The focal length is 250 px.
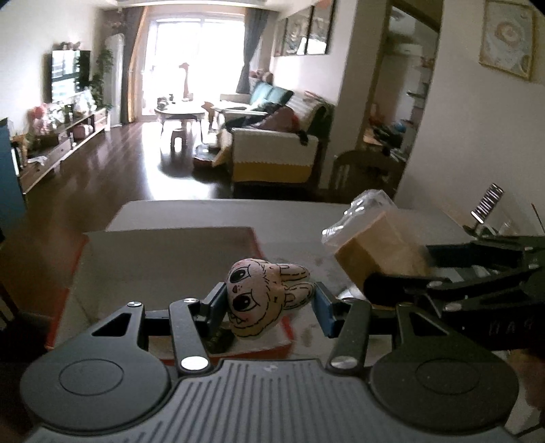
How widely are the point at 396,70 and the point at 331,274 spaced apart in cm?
484.9

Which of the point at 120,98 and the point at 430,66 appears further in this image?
the point at 120,98

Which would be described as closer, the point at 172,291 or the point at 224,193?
the point at 172,291

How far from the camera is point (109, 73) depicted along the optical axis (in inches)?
115.15

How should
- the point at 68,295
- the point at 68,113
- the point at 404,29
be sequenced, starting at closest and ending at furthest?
the point at 68,295
the point at 68,113
the point at 404,29

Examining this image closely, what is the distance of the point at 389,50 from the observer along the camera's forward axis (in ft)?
11.924

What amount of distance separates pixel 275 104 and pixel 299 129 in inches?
16.04

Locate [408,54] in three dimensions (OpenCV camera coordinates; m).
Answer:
(2.429, -3.045, 3.194)

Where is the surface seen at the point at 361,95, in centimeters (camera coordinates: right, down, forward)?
(77.7, -111.9, 186.0)

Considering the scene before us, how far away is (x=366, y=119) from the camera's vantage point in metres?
2.001

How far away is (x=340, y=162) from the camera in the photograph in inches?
45.66

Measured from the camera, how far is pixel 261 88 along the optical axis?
3.549m

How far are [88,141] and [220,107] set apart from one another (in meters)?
2.117

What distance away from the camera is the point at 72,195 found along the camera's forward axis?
1.824m

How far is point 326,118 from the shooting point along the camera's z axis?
198.4cm

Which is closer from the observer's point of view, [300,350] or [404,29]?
[300,350]

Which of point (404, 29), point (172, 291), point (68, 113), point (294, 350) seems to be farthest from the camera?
point (404, 29)

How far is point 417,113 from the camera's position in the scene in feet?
8.078

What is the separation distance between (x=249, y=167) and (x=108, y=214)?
1.193m

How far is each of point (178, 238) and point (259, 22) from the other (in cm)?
456.9

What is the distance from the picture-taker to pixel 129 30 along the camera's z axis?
9.167 ft

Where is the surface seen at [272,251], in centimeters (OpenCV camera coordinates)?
(0.5, 4.8, 51.8)

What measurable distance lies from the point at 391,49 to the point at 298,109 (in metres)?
3.448
